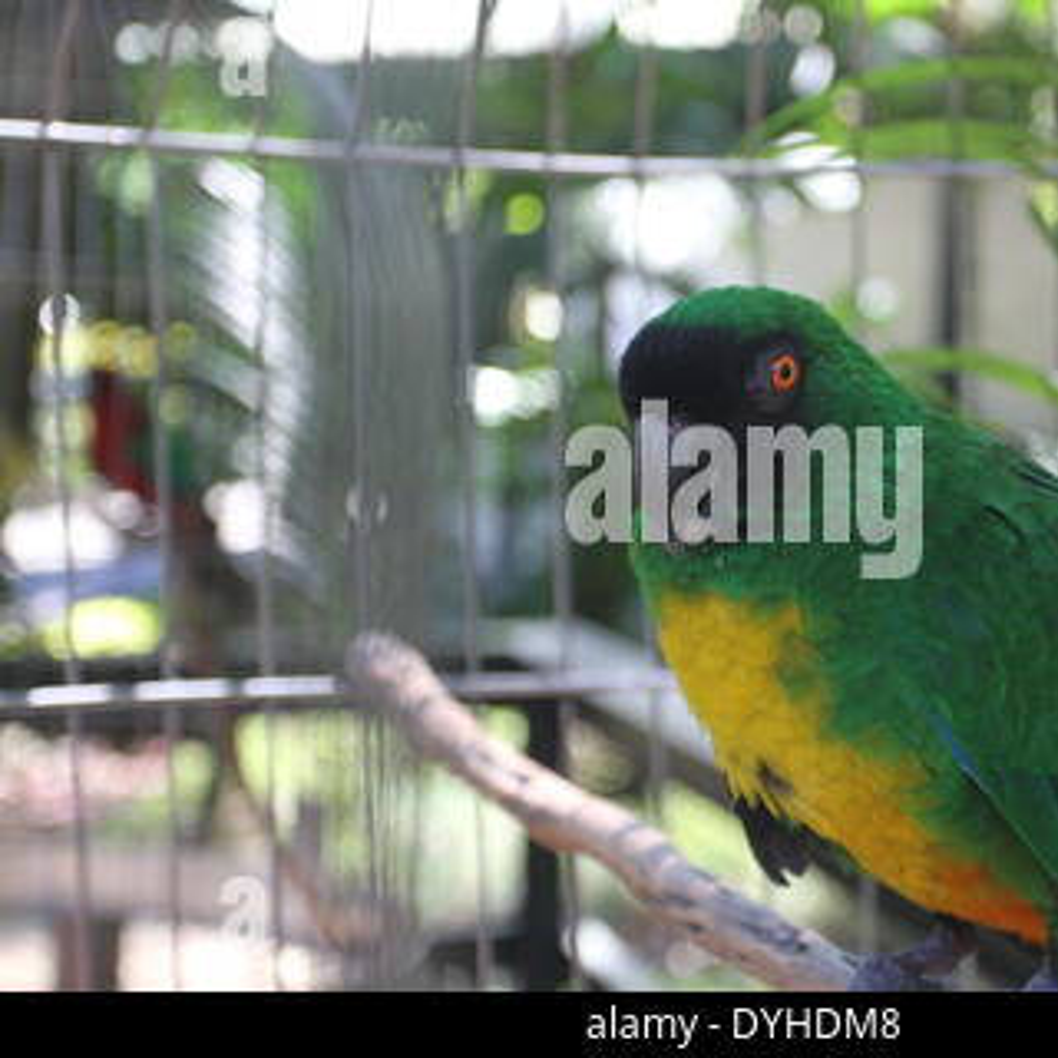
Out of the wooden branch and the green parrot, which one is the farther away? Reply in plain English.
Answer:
The wooden branch is further.
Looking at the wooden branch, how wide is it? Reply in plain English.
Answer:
I'd estimate 1.6 cm.
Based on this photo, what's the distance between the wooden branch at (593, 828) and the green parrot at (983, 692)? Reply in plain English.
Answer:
It comes to 14.8 cm.
